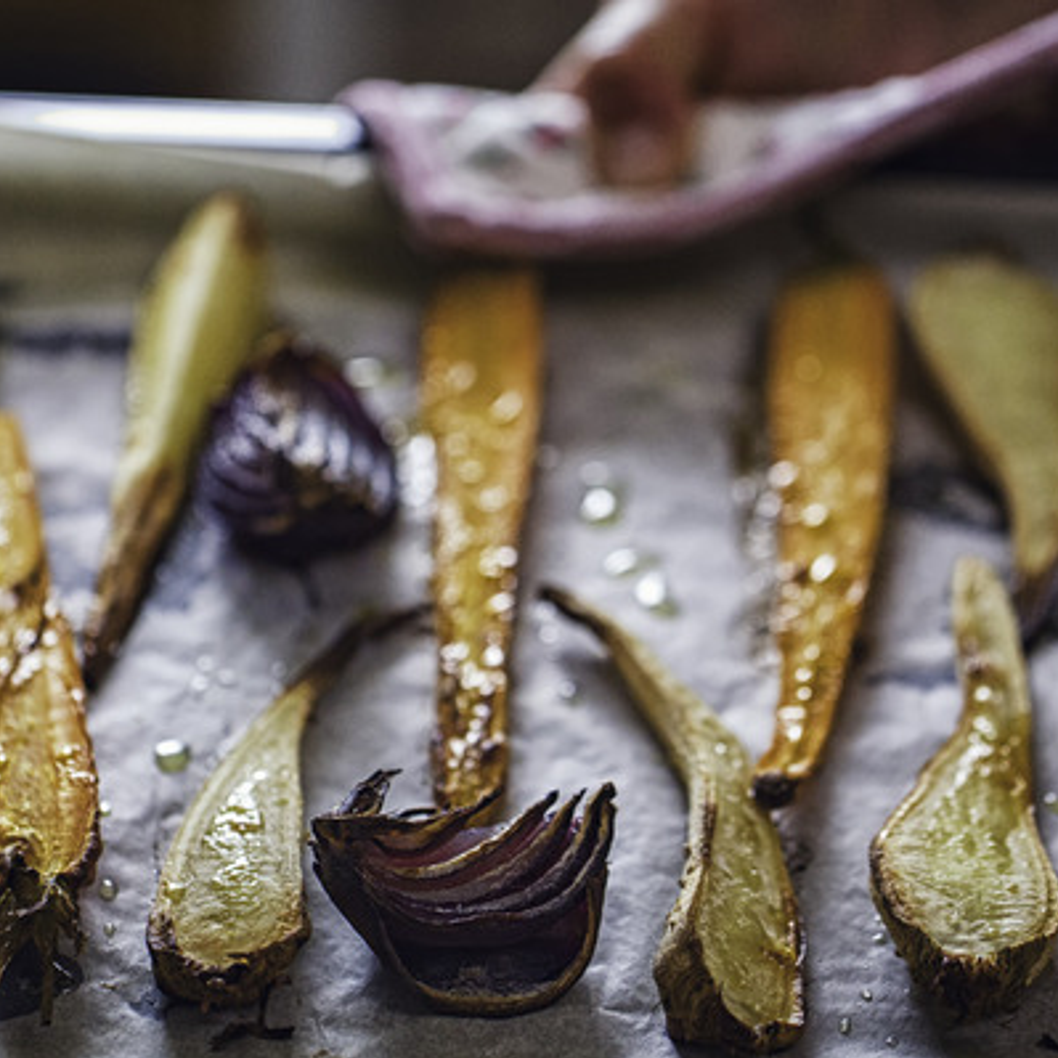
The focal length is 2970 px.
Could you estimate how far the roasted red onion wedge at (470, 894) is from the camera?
58.5 cm
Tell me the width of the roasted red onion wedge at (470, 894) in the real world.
5.6 cm
